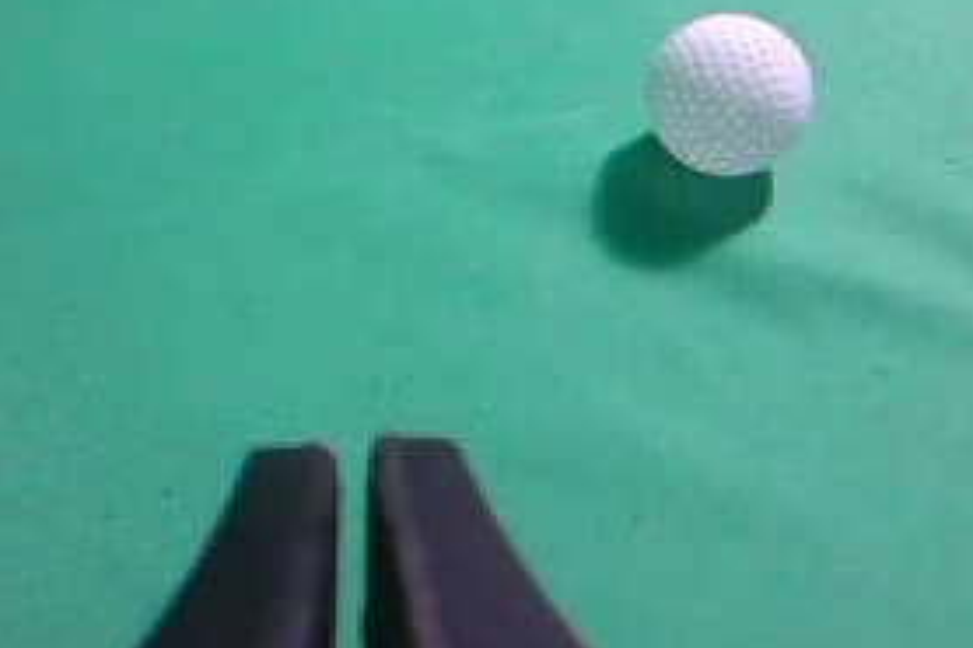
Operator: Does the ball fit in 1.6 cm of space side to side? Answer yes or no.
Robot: no
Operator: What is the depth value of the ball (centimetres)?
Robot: 41 cm
